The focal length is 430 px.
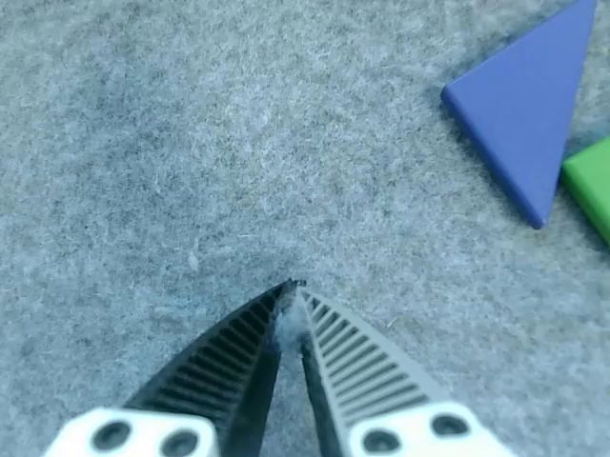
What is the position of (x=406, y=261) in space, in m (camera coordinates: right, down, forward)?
(0.029, 0.009, 0.124)

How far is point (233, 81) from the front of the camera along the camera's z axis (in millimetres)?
142

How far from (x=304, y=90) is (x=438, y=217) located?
0.057 meters

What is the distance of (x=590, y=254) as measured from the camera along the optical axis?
0.369ft

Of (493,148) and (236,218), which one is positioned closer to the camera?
(493,148)

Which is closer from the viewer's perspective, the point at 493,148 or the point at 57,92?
the point at 493,148

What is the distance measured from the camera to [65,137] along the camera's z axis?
0.511ft

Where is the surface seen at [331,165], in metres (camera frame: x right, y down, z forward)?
(0.008, -0.020, 0.131)

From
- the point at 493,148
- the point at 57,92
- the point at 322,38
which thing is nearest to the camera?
the point at 493,148

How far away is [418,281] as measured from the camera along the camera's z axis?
123 millimetres

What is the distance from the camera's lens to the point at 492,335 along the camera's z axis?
117 millimetres

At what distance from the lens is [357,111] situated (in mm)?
131

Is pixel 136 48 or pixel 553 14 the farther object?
pixel 136 48

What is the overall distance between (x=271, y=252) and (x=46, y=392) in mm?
95

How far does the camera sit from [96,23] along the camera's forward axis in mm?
156

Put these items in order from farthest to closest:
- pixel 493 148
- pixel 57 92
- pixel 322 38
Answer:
pixel 57 92, pixel 322 38, pixel 493 148

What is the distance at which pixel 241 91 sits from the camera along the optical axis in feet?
0.461

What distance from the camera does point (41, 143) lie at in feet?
0.519

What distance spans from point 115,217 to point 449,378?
0.118m

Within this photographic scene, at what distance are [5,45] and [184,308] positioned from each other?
127 mm

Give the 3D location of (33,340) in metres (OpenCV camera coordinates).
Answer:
(-0.096, 0.039, 0.153)

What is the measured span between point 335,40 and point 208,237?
0.242 feet

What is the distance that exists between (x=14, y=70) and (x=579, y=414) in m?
0.217
